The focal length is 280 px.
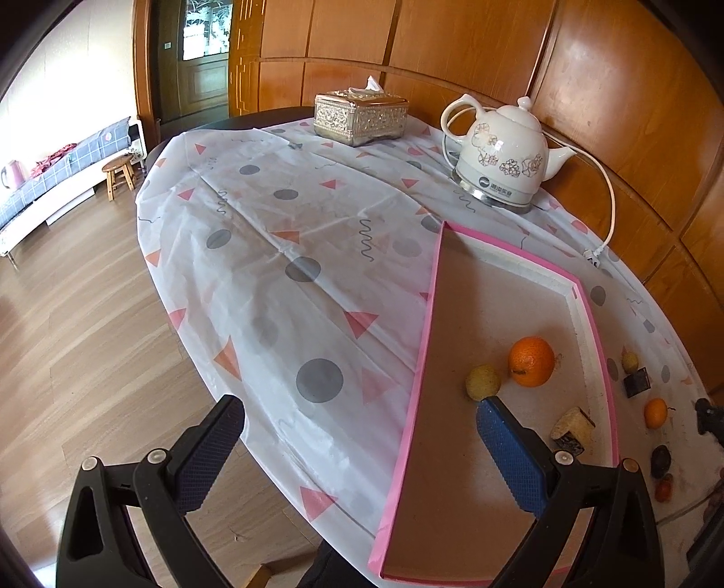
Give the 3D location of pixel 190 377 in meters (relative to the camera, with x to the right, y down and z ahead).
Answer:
(-0.473, 0.175, 0.660)

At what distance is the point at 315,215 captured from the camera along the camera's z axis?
0.29 metres

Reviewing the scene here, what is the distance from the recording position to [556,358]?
21.4 cm

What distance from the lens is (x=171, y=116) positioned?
2.25 metres

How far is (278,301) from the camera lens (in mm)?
210

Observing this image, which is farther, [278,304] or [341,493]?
[278,304]

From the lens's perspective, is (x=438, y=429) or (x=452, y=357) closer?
(x=438, y=429)

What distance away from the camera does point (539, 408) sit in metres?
0.18

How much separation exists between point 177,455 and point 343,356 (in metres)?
0.14

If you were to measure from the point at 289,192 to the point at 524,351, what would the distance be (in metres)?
0.31

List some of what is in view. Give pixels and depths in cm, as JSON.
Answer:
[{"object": "yellow-green fruit", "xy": [483, 382], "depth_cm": 16.7}, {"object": "white kettle", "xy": [498, 163], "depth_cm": 33.3}, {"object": "silver tissue box", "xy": [360, 118], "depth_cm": 40.9}]

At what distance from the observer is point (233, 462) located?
22.16 inches

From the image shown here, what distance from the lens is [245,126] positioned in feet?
1.58

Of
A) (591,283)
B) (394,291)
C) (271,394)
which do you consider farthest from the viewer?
(591,283)

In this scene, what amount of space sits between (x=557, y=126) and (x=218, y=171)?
0.60m

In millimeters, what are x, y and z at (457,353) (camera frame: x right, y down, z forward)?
(74, 29, 201)

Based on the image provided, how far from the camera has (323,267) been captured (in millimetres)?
238

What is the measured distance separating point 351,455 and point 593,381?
0.760 feet
